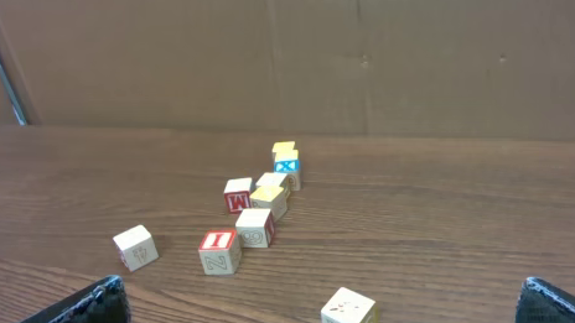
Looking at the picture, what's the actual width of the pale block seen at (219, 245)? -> about 1.5 inches
